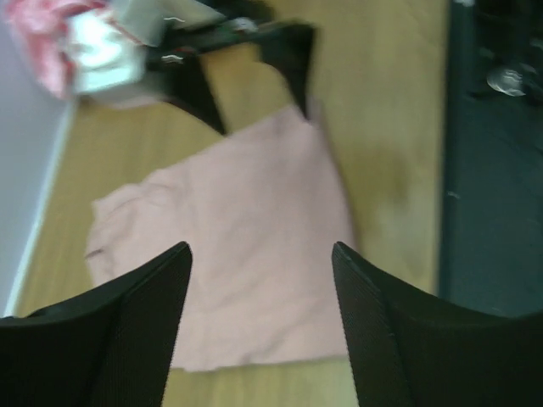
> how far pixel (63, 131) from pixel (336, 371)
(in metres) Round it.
0.71 metres
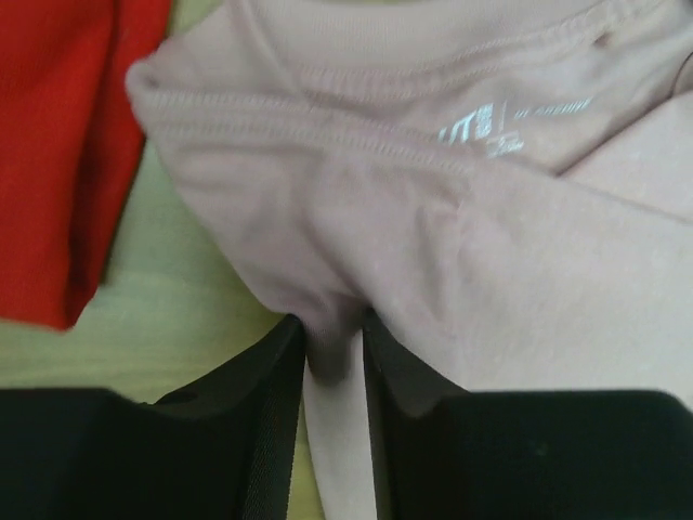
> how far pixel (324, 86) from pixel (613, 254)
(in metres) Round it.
0.13 metres
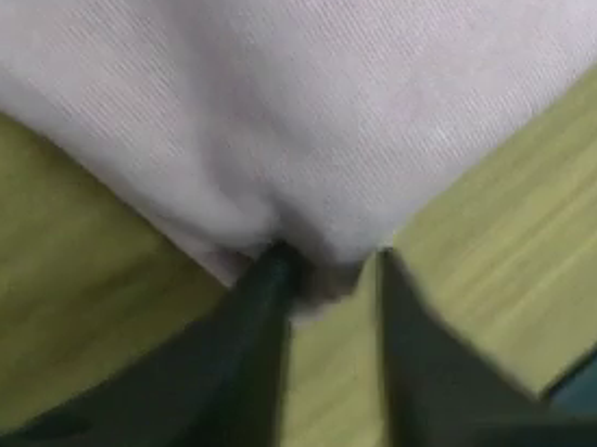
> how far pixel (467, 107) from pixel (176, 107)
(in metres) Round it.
0.04 metres
